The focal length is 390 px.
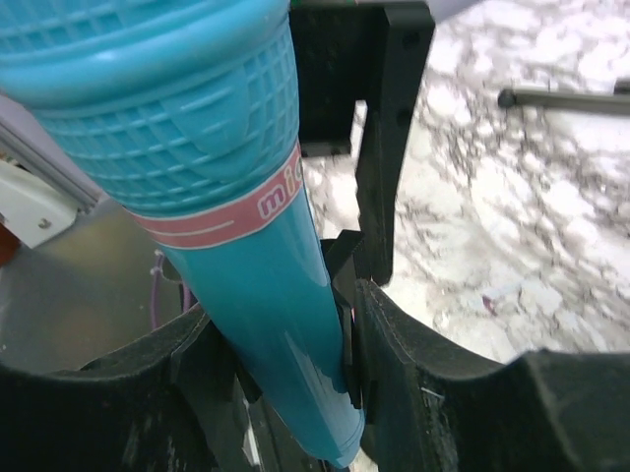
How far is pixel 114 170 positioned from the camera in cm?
6.6

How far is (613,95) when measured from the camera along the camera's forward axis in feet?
1.606

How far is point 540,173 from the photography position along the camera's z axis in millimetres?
484

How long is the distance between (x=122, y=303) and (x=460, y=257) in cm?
50.5

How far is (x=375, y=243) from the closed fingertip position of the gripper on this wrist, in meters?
0.054

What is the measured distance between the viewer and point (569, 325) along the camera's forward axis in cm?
38.0

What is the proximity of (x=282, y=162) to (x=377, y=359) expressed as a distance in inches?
2.08

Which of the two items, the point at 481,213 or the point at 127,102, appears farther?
the point at 481,213

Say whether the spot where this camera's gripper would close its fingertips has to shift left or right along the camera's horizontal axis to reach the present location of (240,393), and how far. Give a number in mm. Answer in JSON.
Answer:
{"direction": "left", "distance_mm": 19}

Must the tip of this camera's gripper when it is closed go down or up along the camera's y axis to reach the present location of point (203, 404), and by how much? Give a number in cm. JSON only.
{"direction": "down", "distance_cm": 1.8}

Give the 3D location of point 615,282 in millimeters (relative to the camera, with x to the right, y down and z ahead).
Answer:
(302, 45, 387)

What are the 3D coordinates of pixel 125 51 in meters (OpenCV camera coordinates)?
(-0.027, -0.026, 0.053)

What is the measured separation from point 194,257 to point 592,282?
0.441 metres

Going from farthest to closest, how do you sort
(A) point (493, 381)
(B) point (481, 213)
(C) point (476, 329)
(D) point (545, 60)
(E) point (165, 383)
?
(D) point (545, 60) → (B) point (481, 213) → (C) point (476, 329) → (E) point (165, 383) → (A) point (493, 381)

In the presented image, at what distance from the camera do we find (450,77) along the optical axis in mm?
640

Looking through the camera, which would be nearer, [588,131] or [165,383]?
[165,383]

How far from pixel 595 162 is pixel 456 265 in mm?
217

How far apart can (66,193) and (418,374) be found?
851 mm

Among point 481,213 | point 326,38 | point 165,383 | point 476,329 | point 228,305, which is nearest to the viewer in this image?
point 165,383

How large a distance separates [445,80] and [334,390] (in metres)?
0.635

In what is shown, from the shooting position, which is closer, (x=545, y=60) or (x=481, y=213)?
(x=481, y=213)

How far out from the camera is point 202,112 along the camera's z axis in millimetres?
60

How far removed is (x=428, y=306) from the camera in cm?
44.0

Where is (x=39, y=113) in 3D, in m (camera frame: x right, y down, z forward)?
(-0.044, -0.020, 0.060)

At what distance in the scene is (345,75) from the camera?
0.586 ft

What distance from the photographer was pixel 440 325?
0.423 metres

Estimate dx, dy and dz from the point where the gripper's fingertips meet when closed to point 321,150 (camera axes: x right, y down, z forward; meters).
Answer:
(0.008, -0.071, 0.076)
